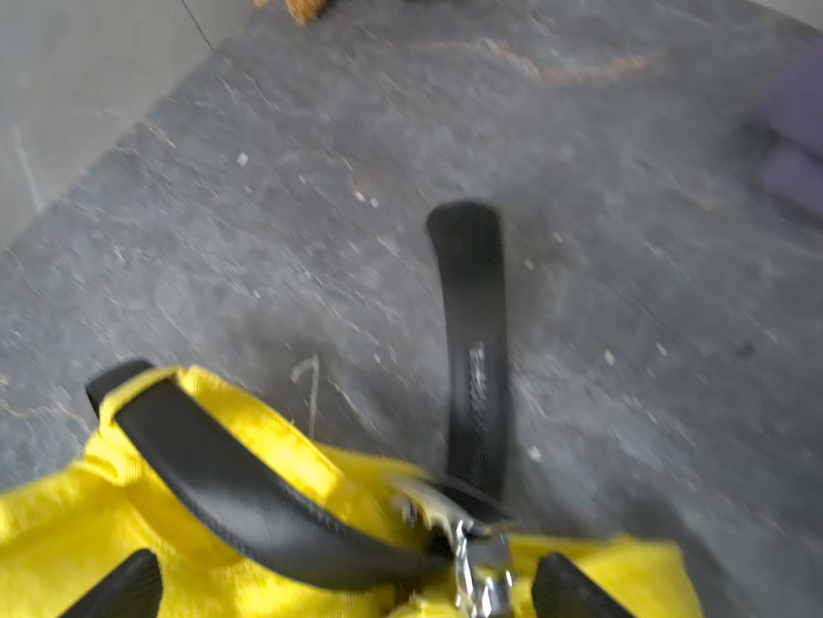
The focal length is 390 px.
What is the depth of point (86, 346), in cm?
35.6
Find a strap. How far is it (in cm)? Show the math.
Position in the image: (475, 442)
Edge pixels: (448, 352), (507, 347)
Apparent size = sqrt((507 - 448)**2 + (352 - 347)**2) = 59 px
Real size ~ 3.6 cm
Depth = focal length * real size / apparent size = 390 * 3.6 / 59 = 23.8 cm
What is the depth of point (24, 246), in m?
0.422
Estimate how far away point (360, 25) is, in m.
0.355
